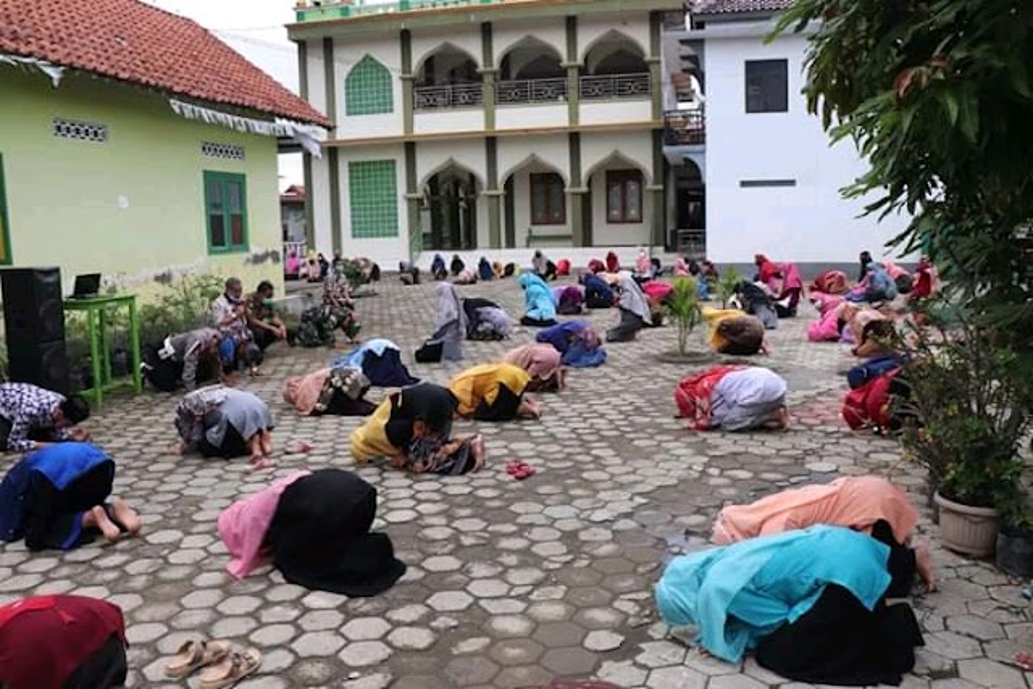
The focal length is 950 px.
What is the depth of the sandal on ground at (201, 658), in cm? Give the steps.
Edges: (165, 674), (230, 644)
True size ~ 27.4 cm
Size in pixels = sqrt((230 - 165)**2 + (674 - 644)**2) = 72 px
Distance from the camera = focal length * true size / size in pixels = 950 * 27.4 / 72 = 361.5 cm
